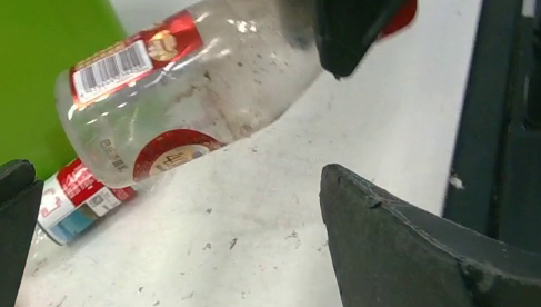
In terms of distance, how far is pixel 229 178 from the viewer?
47.6cm

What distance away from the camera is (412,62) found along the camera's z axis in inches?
20.02

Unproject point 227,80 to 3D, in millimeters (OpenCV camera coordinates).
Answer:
(-17, -28, 181)

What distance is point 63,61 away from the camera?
1.322 feet

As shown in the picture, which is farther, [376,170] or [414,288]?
[376,170]

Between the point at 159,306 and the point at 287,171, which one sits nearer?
the point at 159,306

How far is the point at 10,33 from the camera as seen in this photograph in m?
0.361

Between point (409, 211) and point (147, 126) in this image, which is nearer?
point (409, 211)

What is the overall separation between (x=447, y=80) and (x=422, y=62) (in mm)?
34

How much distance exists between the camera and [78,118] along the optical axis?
0.571 feet

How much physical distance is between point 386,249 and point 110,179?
122 millimetres

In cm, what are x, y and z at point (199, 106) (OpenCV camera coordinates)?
(-2.7, -1.8, 18.2)

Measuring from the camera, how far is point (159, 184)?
0.494m

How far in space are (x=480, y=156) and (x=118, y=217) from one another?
33.7cm

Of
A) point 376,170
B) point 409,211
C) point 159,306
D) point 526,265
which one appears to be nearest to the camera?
point 526,265

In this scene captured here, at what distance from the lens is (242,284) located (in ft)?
1.333

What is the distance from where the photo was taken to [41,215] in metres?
0.430

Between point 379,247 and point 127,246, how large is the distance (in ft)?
1.284

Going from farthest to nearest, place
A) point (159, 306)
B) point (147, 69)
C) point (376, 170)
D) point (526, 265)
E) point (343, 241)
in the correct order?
point (376, 170), point (159, 306), point (147, 69), point (343, 241), point (526, 265)

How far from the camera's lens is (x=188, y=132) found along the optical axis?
0.185 m

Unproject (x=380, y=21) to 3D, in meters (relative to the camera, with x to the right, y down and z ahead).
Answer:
(0.040, -0.049, 0.182)

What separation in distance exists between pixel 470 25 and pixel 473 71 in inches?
2.59

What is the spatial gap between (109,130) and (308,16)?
0.296 feet
